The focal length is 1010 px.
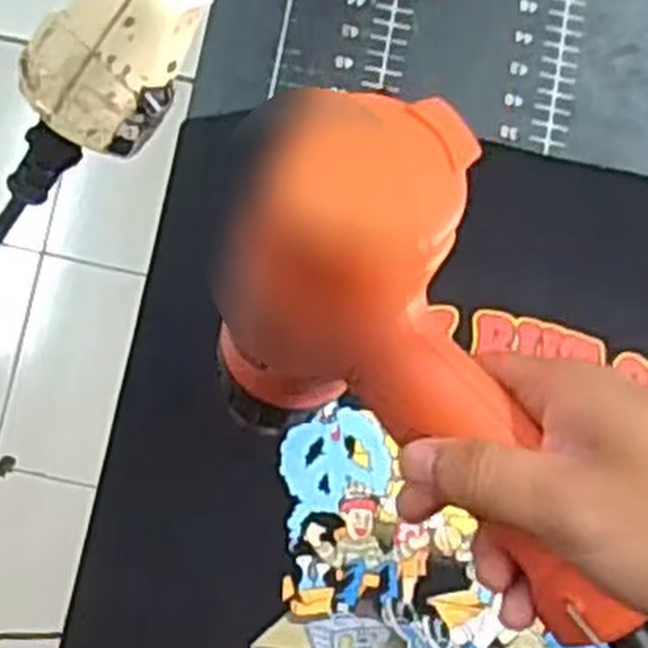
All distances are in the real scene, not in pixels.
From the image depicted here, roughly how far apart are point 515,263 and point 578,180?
0.211ft

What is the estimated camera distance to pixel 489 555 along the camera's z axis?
0.333m

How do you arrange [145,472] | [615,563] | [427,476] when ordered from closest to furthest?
[615,563] < [427,476] < [145,472]

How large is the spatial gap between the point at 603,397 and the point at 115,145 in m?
0.169

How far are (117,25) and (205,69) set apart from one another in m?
0.291

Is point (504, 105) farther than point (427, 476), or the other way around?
point (504, 105)

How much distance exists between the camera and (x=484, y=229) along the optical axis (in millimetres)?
587

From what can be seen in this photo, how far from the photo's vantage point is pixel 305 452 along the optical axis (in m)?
0.536

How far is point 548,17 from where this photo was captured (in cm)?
62.3

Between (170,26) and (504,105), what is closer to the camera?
(170,26)

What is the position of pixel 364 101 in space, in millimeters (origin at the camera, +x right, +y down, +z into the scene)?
(13, -72, 340)

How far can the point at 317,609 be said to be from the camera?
0.518m

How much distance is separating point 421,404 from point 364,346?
2.9 centimetres

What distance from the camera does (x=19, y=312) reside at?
4.620 ft

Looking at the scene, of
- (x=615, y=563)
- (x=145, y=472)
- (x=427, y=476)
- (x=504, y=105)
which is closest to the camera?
(x=615, y=563)

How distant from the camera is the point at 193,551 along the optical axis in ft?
1.683

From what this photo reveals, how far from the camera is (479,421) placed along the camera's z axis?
1.085 ft

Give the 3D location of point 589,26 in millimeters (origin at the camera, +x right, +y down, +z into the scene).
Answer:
(154, -174, 628)

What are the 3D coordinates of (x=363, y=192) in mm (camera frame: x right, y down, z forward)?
(12, -43, 343)

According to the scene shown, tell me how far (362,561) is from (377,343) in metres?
0.210

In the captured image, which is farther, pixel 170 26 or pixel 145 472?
pixel 145 472

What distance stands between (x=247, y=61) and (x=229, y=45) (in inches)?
0.56

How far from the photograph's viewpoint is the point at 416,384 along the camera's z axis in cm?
34.5
